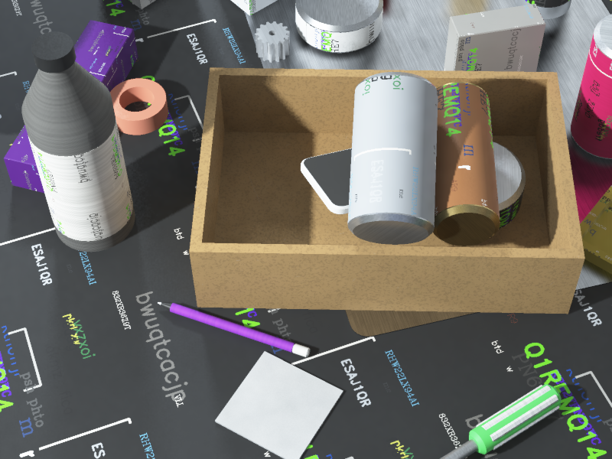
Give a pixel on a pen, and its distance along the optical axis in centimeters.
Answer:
[237, 329], 92.1 centimeters

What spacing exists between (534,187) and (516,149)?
0.04 metres

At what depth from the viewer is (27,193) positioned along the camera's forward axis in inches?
40.13

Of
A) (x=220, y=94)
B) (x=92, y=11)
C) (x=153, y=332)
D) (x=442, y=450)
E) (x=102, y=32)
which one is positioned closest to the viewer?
(x=442, y=450)

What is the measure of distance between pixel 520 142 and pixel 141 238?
0.35 metres

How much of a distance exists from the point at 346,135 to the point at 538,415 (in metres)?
0.32

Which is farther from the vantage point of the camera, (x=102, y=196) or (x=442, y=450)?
(x=102, y=196)

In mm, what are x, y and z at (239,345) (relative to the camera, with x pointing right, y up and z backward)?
(-53, -92, -920)

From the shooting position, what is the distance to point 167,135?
1060mm

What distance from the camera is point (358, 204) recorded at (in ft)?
2.86

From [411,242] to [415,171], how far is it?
0.06 m

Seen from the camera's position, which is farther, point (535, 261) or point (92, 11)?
point (92, 11)

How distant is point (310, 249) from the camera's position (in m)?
0.88

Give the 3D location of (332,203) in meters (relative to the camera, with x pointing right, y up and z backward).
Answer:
(0.021, 0.020, -0.911)

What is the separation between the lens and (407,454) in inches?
33.86

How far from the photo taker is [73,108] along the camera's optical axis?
860mm

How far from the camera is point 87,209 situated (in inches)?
36.79

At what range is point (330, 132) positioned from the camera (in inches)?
41.48

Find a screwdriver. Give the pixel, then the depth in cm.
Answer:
(509, 421), 85.3 cm
